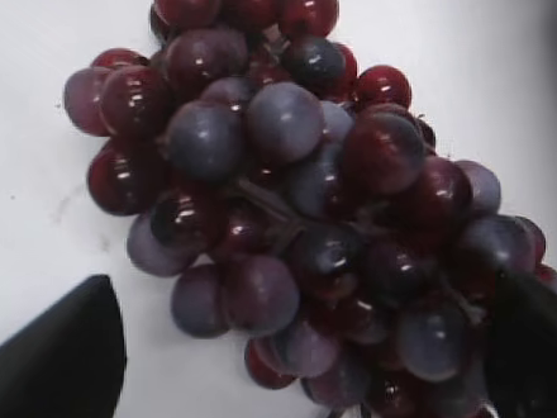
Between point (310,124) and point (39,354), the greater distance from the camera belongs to point (310,124).
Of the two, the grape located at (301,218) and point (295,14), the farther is point (295,14).
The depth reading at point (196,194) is 14.6 cm.
